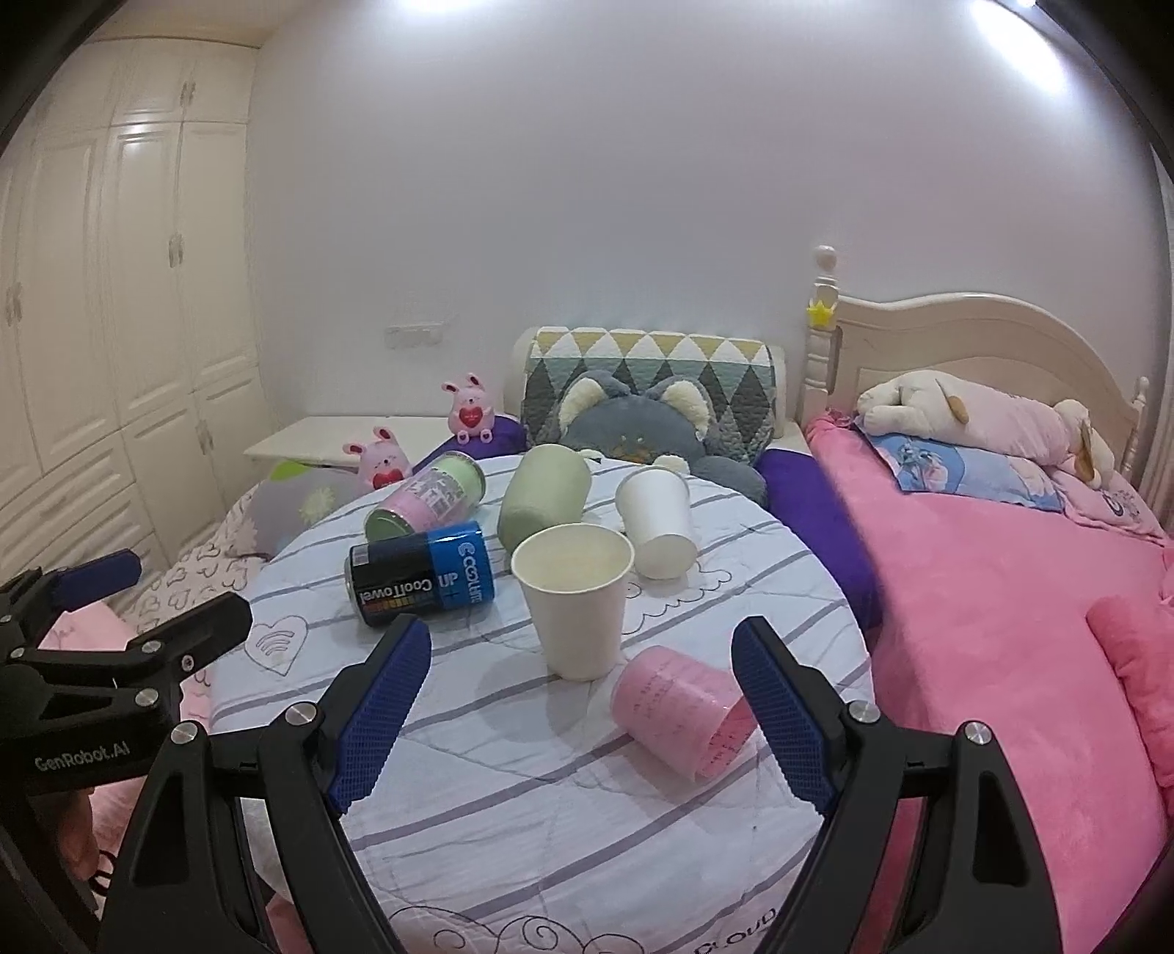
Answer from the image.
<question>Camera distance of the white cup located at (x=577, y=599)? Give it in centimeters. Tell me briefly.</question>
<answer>The distance between the lens and the white cup located at (x=577, y=599) is 24.0 cm.</answer>
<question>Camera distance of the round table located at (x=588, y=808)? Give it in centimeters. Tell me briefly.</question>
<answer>The distance between the lens and the round table located at (x=588, y=808) is 20.1 cm.</answer>
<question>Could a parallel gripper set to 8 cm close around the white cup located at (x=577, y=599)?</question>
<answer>Yes</answer>
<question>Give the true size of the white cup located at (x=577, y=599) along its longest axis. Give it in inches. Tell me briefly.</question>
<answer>The actual length of the white cup located at (x=577, y=599) is close to 3.9 in.</answer>
